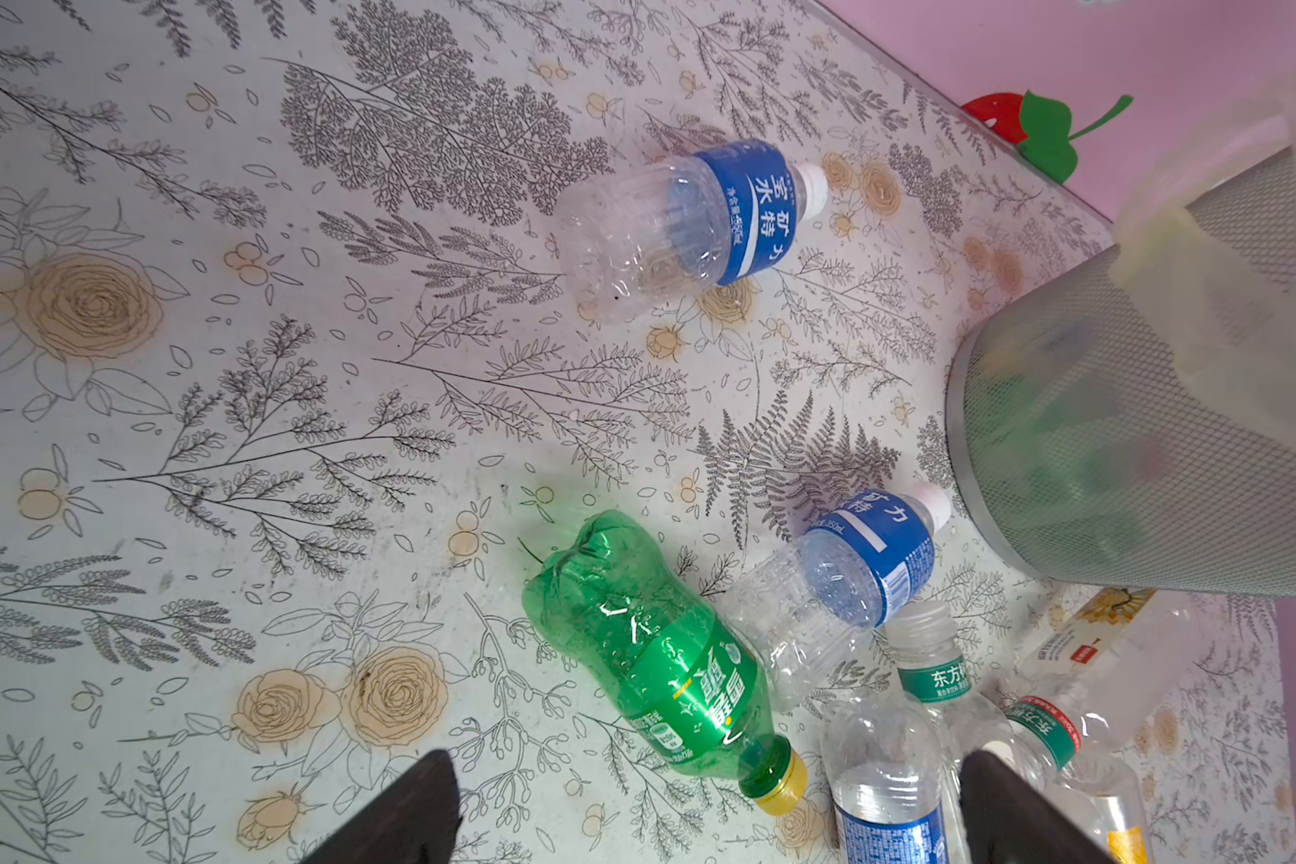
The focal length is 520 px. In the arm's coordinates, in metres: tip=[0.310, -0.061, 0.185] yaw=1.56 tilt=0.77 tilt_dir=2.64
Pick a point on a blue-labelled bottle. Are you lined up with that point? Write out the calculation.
Blue-labelled bottle: at (698, 224)
Where the gripper would land if it went straight down: (555, 665)
Error right in the image ~ 0.047 m
Error up in the image ~ 0.196 m
Image right, in the arm's axes = (cos(yaw), sin(yaw)) = (cos(1.56), sin(1.56)) = (0.011, 1.000)
Image up, in the arm's axes = (-sin(yaw), cos(yaw)) = (-1.000, 0.011)
Move = error right * image right + error up * image up = 0.047 * (0.011, 1.000) + 0.196 * (-1.000, 0.011) = (-0.195, 0.049) m
New position = tip + move = (0.310, -0.061) + (-0.195, 0.049) = (0.115, -0.012) m
Length of the move = sqrt((-0.195)**2 + 0.049**2) = 0.201 m
Lined up (within 0.02 m)? 0.201 >= 0.02, so no
